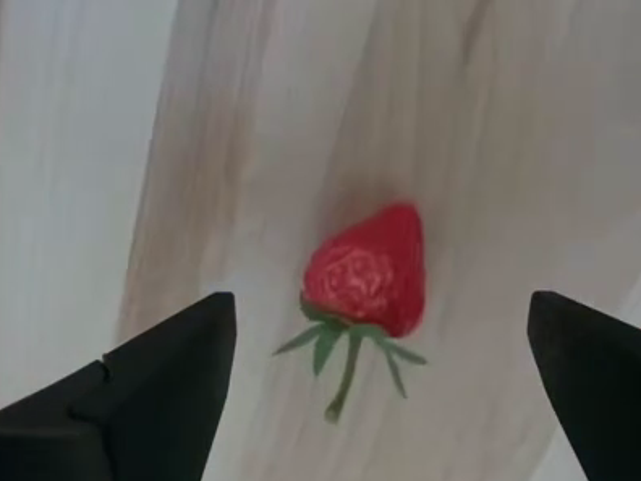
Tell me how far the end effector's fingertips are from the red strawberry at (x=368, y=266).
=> about 0.017 m
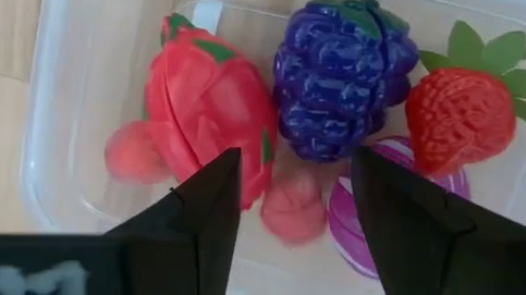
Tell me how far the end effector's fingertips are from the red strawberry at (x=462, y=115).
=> about 0.050 m
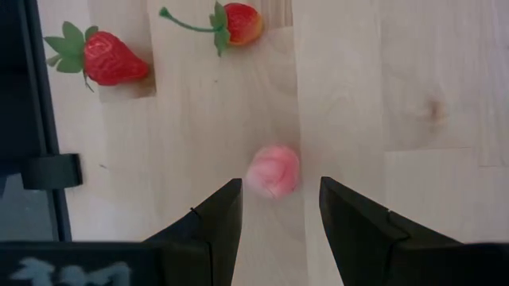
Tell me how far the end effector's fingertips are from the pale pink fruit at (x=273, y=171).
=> about 0.030 m
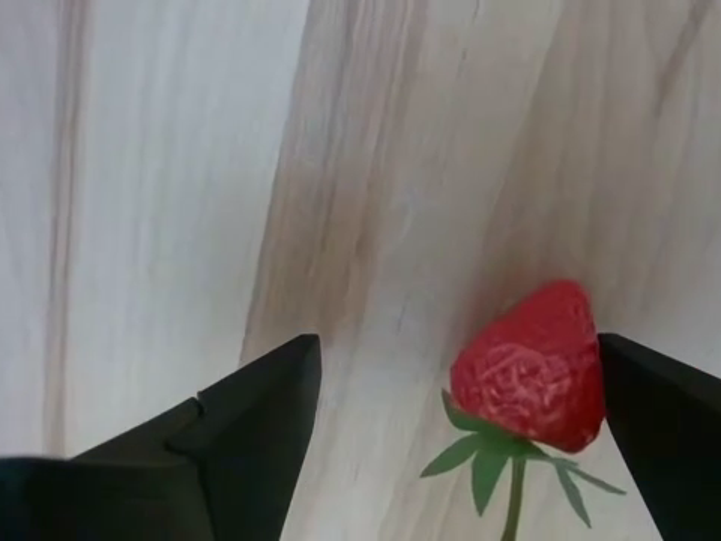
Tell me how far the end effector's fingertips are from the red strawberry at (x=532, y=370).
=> about 0.023 m
